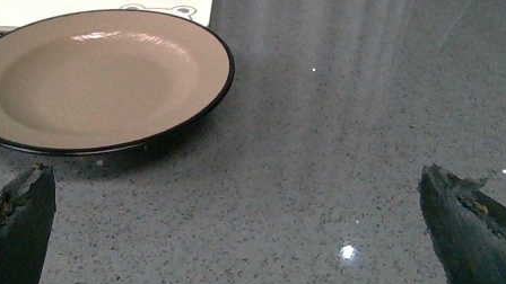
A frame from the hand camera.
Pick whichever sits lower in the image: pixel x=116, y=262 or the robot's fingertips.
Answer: pixel x=116, y=262
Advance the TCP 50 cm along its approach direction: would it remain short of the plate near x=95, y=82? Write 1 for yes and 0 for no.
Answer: 0
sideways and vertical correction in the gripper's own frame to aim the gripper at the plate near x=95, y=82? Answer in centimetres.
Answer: 9.5 cm to the left and 13.8 cm down
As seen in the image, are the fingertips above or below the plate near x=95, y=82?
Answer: below
